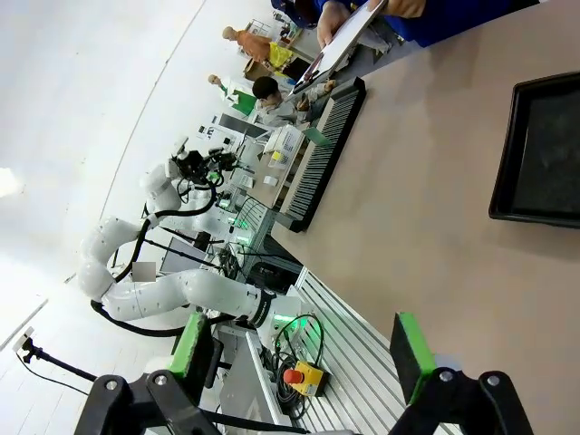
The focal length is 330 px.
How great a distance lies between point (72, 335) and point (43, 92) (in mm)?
3889

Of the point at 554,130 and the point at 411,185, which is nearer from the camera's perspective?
the point at 554,130

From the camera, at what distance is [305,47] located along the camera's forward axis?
12.690 feet

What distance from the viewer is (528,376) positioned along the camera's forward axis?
229mm

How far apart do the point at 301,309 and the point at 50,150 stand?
5.220m

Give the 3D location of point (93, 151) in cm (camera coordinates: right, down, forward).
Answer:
(-312.3, -114.8, 441.5)

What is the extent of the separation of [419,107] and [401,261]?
327 millimetres

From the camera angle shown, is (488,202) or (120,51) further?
(120,51)

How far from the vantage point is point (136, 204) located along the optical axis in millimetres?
4796

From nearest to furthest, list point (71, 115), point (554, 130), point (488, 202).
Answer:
point (554, 130), point (488, 202), point (71, 115)

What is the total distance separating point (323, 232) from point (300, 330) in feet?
1.235

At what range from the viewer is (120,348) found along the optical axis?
3.309 m

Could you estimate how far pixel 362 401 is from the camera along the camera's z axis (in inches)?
24.76

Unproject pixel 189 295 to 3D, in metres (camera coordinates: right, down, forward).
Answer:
(-0.296, 0.208, 0.904)

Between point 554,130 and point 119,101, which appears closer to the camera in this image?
point 554,130

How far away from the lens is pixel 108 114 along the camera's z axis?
437.3cm

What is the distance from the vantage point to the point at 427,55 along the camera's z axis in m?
0.630

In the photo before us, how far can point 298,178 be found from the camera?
114.5cm

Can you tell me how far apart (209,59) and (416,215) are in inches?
201.79

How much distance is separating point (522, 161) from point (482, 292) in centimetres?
16.3

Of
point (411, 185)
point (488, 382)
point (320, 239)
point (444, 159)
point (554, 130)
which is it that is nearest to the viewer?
point (488, 382)

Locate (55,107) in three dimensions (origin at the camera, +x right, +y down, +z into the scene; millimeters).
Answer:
(-3812, -1893, 4054)

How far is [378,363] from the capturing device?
0.648 m
